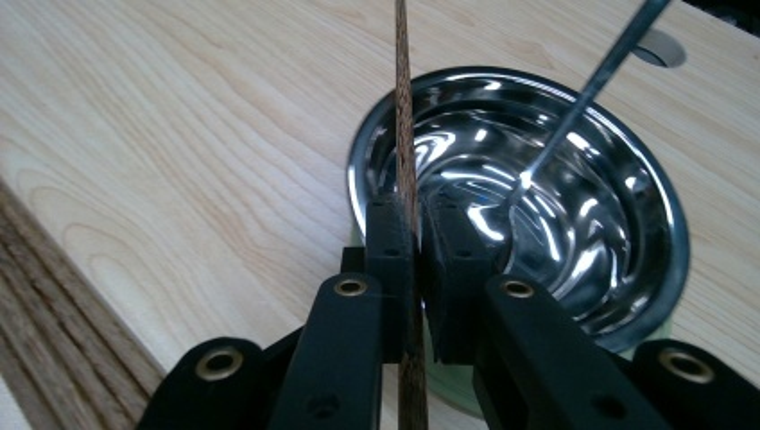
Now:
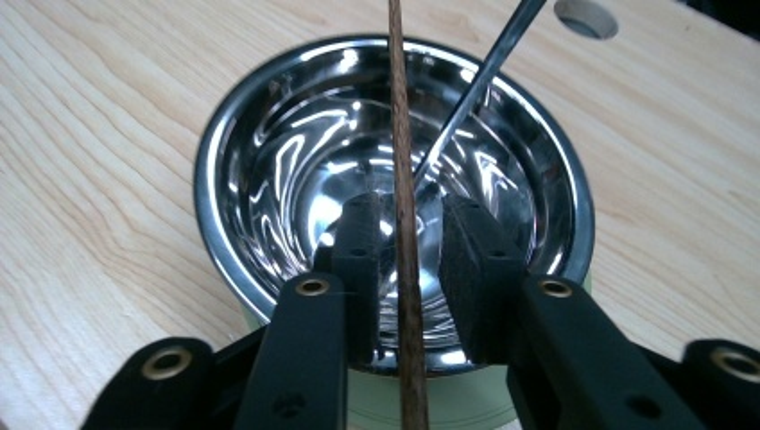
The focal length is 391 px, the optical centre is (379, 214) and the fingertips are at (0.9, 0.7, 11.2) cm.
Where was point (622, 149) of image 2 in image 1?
[695, 174]
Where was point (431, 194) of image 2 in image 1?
[525, 208]
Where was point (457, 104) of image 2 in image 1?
[555, 130]
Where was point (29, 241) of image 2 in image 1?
[183, 236]
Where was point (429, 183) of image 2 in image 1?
[523, 198]
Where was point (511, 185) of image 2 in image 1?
[604, 205]
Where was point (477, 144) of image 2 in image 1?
[572, 166]
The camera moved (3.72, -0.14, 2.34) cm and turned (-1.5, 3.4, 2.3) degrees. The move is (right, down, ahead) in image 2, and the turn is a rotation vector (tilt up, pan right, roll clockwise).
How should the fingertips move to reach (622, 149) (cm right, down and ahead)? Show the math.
In image 1: (695, 174)
Lens distortion: small
With the camera's turn undone = (695, 174) rotated by (1.5, -3.4, -2.3) degrees = (657, 154)
Shift in x = 657 - 622 = 35 px
Pixels from centre = 657 - 379 = 278 px
Depth = (focal length · move right - pixels from centre · move ahead) / shift = (391 · 3.72 - 278 · 2.34) / 35 = (1454.52 - 650.52) / 35 = 804 / 35 = 23.0 cm
Right of the camera = (x - centre x) · depth / focal length = (622 - 379) · 23.0 / 391 = 14.3 cm
Down from the camera = (y - centre y) · depth / focal length = (149 - 214) · 23.0 / 391 = -3.8 cm
From the fingertips = (right, down, depth) - fingertips = (14.3, -3.8, 23.0) - (0.9, 0.7, 11.2) = (13.4, -4.5, 11.8) cm
If I closed now, would that point be between the fingertips? no
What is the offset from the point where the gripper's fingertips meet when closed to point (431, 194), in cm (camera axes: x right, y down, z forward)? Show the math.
In image 1: (525, 208)
Lens distortion: small
With the camera's turn undone = (525, 208) rotated by (1.5, -3.4, -2.3) degrees = (499, 193)
Shift in x = 499 - 431 = 68 px
Pixels from centre = 499 - 379 = 120 px
Depth = (focal length · move right - pixels from centre · move ahead) / shift = (391 · 3.72 - 120 · 2.34) / 68 = (1454.52 - 280.8) / 68 = 1173.72 / 68 = 17.3 cm
Right of the camera = (x - centre x) · depth / focal length = (431 - 379) · 17.3 / 391 = 2.3 cm
Down from the camera = (y - centre y) · depth / focal length = (194 - 214) · 17.3 / 391 = -0.9 cm
From the fingertips = (right, down, depth) - fingertips = (2.3, -0.9, 17.3) - (0.9, 0.7, 11.2) = (1.4, -1.6, 6.1) cm
If I closed now, would that point be between the fingertips? no
